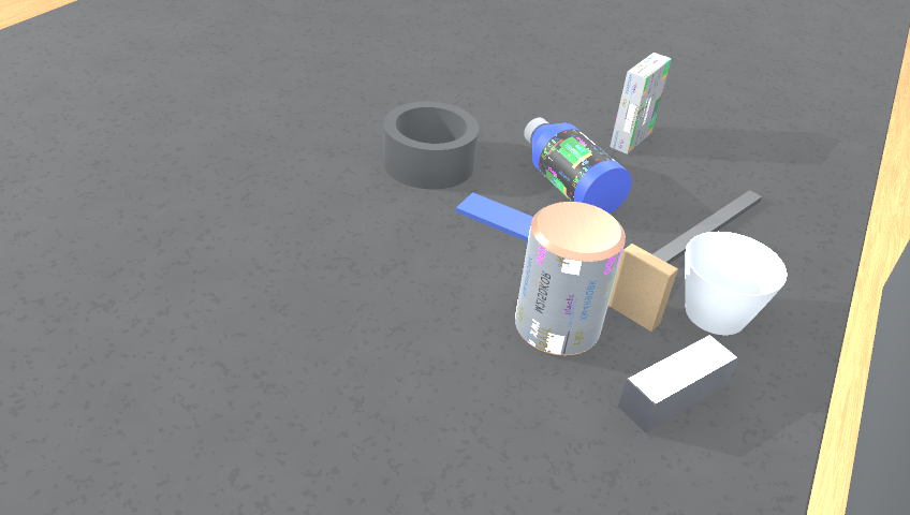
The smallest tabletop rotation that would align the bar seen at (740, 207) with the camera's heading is 43 deg.
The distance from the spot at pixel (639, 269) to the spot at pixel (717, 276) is 10 centimeters.
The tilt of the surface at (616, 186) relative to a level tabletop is 90 deg.
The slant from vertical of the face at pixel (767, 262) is 13 deg.
